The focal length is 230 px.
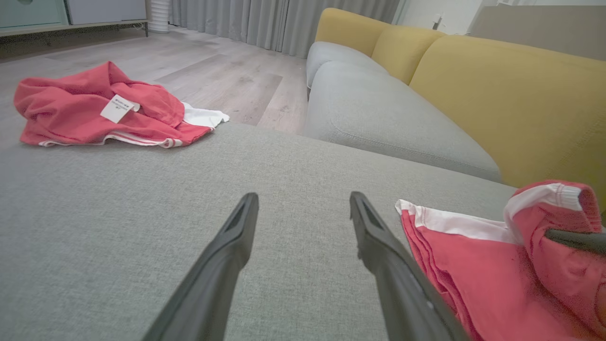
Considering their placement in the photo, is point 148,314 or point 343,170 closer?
point 148,314

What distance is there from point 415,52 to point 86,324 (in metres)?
1.86

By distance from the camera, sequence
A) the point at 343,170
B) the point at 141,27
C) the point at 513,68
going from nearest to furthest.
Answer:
the point at 343,170, the point at 513,68, the point at 141,27

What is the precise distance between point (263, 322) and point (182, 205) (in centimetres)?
13.5

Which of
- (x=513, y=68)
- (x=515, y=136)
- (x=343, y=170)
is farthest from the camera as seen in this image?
(x=513, y=68)

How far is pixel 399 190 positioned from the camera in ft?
1.09

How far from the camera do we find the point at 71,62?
1368 mm

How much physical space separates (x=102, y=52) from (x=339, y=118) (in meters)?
2.02

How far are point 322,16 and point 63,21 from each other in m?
2.22

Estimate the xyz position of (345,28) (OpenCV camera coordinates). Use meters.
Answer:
(0.450, -1.628, 2.429)

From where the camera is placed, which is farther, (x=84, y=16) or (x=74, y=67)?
(x=84, y=16)

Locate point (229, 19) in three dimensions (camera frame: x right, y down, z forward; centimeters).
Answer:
(-101.2, -221.9, 311.7)

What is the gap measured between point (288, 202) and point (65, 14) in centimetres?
226.9

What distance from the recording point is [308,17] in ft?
10.07

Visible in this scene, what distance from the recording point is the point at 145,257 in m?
0.18

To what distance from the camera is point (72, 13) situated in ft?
4.80

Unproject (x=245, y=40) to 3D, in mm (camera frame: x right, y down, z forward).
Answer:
(-819, -2002, 3253)

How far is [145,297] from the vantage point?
0.16 m

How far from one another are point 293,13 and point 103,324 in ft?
12.23

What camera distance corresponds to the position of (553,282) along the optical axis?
20.2cm

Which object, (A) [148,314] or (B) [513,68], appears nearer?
(A) [148,314]

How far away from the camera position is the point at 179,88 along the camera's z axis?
141.5 cm

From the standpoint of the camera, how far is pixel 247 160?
0.31 metres
